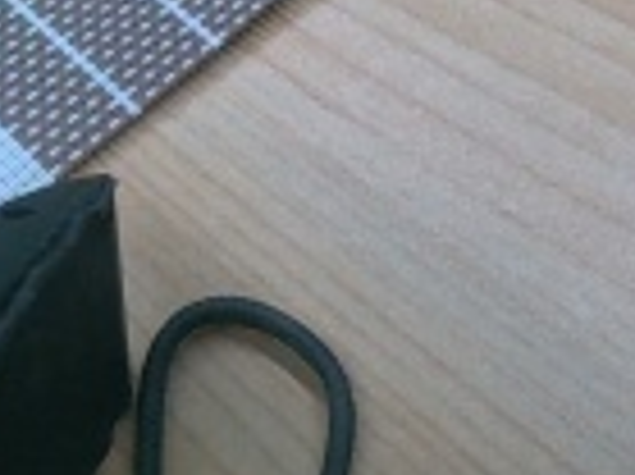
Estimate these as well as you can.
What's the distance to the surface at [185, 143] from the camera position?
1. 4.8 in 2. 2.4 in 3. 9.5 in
1

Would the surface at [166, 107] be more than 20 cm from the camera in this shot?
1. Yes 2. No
2

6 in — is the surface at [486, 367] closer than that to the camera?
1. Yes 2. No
1

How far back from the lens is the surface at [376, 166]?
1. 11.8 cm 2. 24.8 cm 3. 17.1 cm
1

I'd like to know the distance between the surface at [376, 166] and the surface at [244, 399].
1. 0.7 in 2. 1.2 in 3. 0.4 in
2

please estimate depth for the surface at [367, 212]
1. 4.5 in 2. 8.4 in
1

